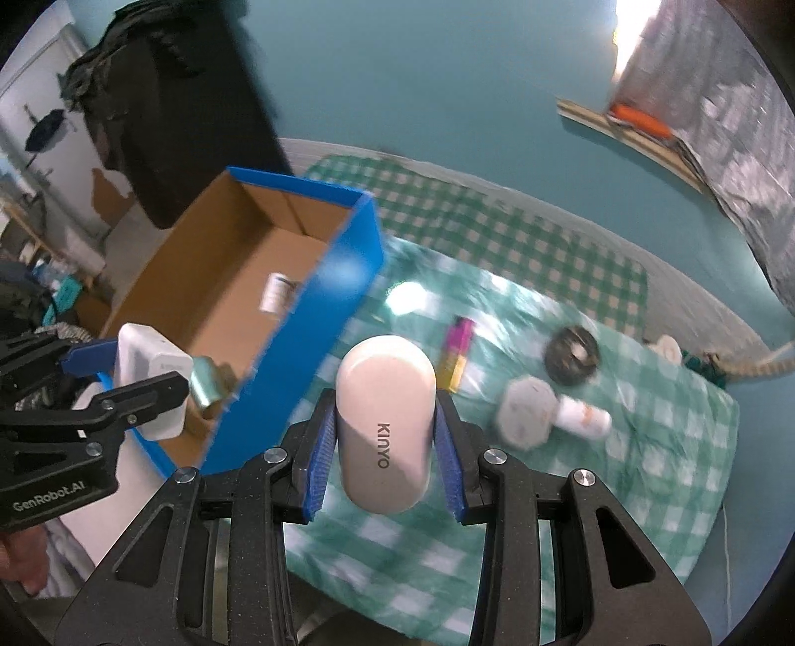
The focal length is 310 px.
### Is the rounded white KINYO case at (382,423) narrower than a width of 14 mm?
no

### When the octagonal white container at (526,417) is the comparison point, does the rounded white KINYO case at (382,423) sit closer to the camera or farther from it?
closer

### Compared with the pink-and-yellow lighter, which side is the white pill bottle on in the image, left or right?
right

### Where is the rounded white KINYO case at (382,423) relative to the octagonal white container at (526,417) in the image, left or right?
left

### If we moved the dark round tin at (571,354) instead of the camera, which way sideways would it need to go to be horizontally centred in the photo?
left

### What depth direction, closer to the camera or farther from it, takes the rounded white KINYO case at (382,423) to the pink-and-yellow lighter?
farther

